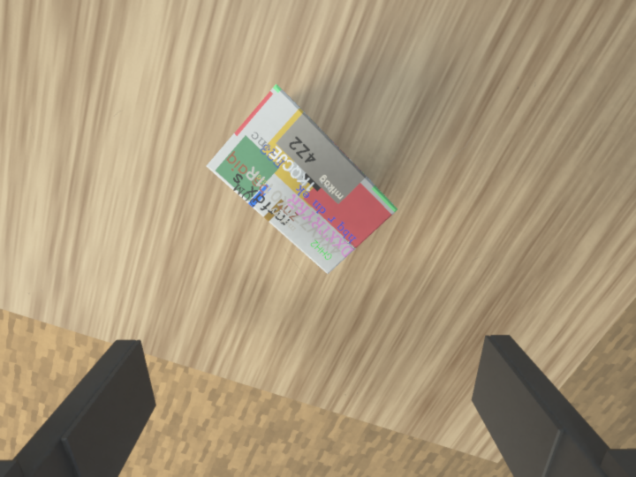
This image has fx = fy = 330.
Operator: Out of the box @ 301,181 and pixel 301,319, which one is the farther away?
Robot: pixel 301,319
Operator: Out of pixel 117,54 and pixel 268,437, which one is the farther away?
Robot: pixel 268,437
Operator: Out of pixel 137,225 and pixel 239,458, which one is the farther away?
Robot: pixel 239,458
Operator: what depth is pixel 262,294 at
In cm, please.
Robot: 21.3cm
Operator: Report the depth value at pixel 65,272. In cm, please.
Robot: 20.7cm
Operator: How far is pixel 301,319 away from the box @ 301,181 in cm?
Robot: 12.3cm
